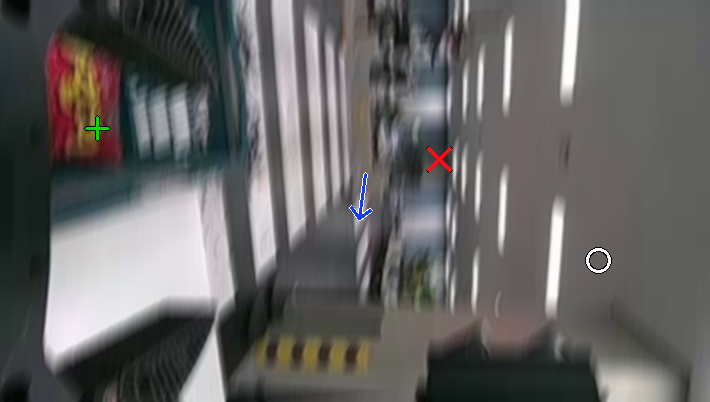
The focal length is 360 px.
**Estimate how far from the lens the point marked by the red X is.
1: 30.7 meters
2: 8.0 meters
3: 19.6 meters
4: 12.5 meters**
4

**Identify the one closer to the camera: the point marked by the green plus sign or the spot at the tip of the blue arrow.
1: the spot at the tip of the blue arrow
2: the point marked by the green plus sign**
2

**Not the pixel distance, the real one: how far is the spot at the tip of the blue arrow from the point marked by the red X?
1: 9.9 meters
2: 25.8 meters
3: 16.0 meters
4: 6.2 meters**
4

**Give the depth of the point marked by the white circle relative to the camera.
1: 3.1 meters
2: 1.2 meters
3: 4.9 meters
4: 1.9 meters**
1

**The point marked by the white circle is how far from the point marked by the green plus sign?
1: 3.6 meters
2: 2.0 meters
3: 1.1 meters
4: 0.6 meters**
1

